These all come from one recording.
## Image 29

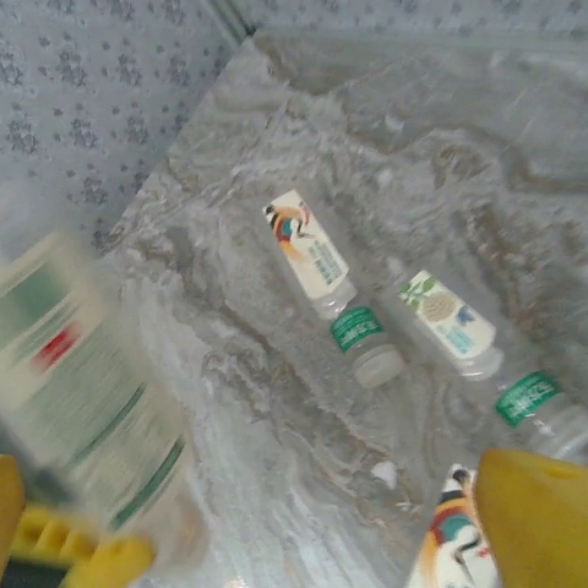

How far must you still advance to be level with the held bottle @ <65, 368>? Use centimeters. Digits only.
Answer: 5.1
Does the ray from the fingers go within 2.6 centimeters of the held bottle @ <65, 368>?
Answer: No
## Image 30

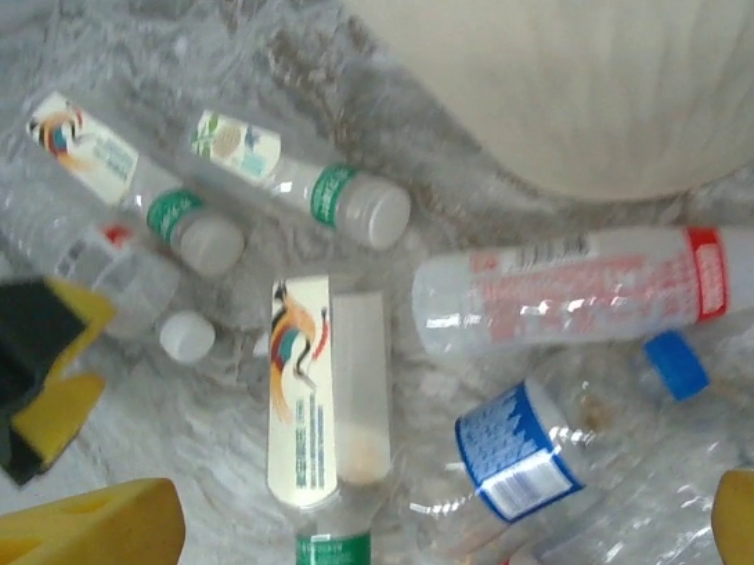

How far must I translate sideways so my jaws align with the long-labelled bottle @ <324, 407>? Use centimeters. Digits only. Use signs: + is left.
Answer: +6.1
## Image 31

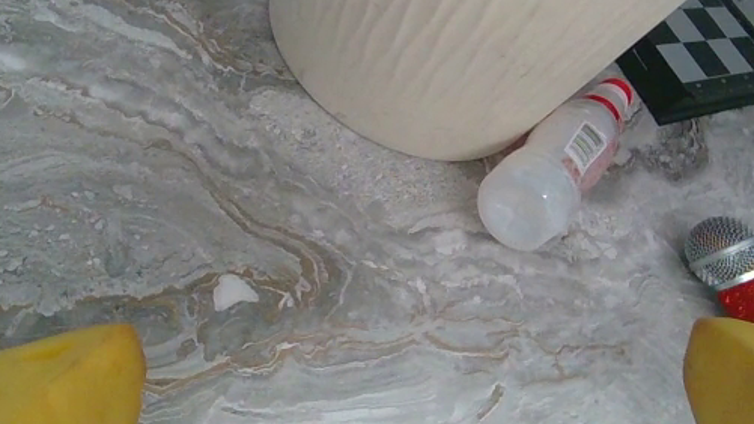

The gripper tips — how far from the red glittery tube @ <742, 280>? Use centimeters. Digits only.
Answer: 38.3
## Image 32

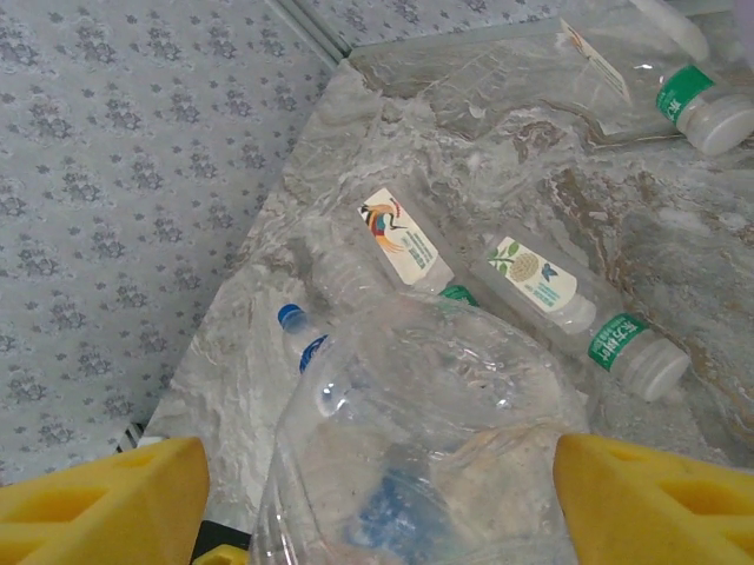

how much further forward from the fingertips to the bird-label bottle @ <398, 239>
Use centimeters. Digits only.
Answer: 35.5
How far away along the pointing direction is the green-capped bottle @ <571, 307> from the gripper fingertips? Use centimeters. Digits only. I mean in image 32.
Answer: 21.3
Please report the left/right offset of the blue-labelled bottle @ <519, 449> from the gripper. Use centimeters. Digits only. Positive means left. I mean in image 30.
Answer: -3.3
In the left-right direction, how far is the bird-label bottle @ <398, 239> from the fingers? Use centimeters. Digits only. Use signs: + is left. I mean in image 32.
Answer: -2.0
